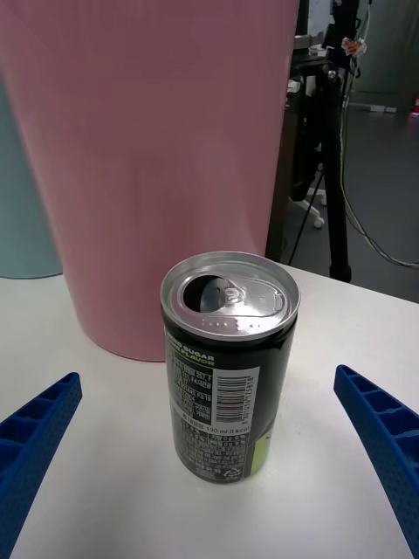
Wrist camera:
If you stretched a string from the pink bin located at (148, 167) straight to the aluminum can located at (229, 363), how long would it be (cm)? Digits only.

9.2

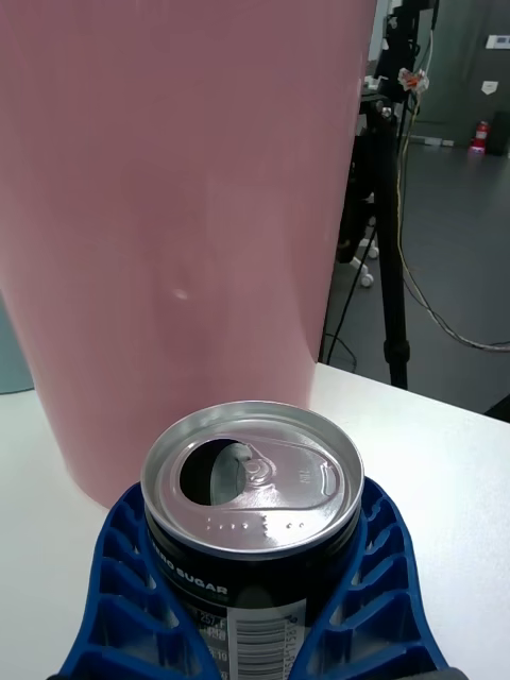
If you stretched a string from the pink bin located at (180, 214) straight to the spot at pixel (17, 141), how long would it be (cm)? Digits only.

4.4

